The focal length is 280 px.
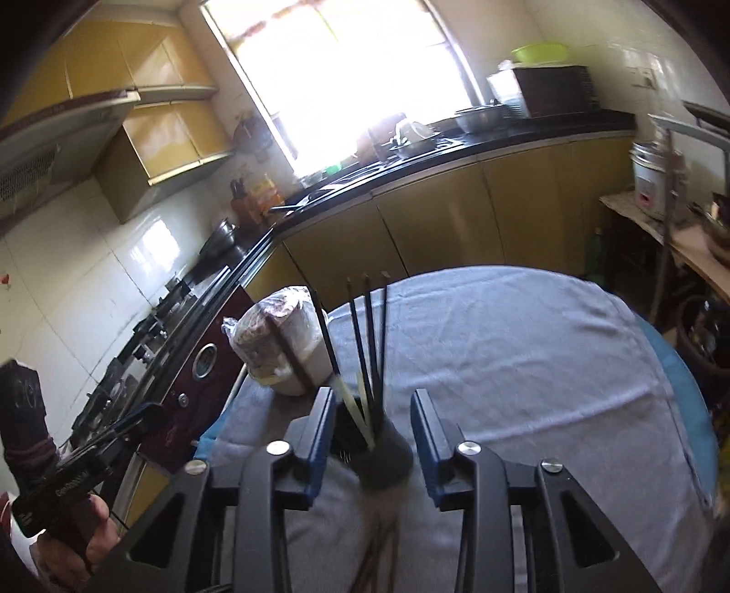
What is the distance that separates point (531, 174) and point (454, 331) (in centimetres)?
82.9

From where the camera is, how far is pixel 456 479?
71 mm

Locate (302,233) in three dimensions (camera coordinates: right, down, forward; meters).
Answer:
(-0.276, -0.359, 1.085)

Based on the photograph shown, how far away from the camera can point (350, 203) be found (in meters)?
0.997

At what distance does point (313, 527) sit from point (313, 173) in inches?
65.29

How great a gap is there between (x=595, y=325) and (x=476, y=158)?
0.785 m

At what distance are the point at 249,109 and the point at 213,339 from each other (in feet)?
4.580

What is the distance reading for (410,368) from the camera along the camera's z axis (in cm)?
43.9

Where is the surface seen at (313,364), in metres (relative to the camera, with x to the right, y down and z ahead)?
(-0.093, 0.071, 0.456)

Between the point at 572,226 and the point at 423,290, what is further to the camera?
the point at 572,226

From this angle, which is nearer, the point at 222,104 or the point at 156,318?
the point at 156,318

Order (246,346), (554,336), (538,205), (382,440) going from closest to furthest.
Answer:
(382,440)
(554,336)
(246,346)
(538,205)

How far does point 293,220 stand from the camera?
1050 millimetres

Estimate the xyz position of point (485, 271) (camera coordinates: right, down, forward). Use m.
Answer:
(0.239, -0.103, 0.540)

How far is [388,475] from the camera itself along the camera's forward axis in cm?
28.5

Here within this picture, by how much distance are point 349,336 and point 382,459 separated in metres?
0.334

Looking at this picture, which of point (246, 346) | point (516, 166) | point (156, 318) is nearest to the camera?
point (246, 346)

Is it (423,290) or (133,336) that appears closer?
(423,290)

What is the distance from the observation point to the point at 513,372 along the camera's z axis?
0.348 meters

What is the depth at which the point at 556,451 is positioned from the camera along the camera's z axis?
0.239 metres

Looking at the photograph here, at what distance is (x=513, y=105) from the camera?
2.849 feet

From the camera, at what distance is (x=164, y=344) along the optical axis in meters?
0.575

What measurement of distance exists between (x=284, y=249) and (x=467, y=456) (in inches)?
45.66
